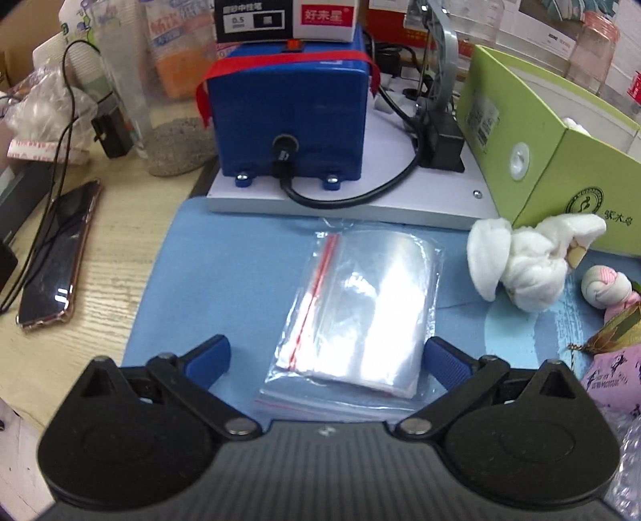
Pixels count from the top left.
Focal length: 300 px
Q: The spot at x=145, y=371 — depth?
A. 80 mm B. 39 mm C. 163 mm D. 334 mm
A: A
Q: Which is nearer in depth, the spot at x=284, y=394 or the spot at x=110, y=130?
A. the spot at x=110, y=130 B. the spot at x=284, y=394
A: B
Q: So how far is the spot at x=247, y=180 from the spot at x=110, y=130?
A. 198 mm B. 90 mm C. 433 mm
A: A
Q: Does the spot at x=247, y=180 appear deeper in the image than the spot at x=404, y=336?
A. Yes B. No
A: A
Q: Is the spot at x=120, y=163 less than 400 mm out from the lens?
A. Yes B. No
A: A
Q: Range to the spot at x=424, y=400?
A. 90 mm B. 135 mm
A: B
